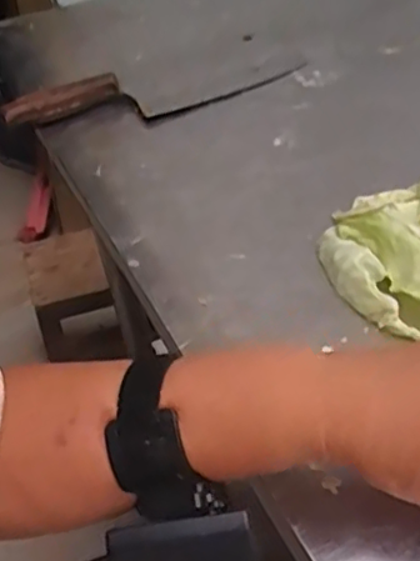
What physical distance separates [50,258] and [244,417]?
1.07m

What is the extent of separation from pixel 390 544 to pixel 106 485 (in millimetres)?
140

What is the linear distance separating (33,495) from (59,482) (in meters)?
0.01

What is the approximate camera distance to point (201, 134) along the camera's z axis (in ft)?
2.10

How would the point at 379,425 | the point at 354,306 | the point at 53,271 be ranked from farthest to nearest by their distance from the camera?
the point at 53,271
the point at 354,306
the point at 379,425

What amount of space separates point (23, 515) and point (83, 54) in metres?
0.57

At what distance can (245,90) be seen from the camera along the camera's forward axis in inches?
27.50

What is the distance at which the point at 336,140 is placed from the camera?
61.5cm

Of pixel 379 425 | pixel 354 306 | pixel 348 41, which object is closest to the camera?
pixel 379 425

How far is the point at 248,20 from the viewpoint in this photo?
32.57 inches

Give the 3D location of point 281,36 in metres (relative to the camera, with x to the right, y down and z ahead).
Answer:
(0.081, -0.277, 0.798)

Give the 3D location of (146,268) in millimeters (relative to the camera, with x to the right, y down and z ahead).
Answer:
(-46, -9, 510)

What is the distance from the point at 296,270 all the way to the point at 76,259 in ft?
2.95

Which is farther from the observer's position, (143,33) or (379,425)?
(143,33)

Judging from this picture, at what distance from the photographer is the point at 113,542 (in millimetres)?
332

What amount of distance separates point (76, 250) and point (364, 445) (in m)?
1.10

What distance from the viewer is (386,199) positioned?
0.54 m

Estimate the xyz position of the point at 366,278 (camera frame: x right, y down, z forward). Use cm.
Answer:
(10.0, -0.2, 45.1)

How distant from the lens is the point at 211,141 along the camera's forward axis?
0.63m

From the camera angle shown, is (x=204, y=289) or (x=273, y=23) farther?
(x=273, y=23)

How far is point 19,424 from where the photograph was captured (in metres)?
0.33

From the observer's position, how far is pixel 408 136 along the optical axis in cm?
61.0
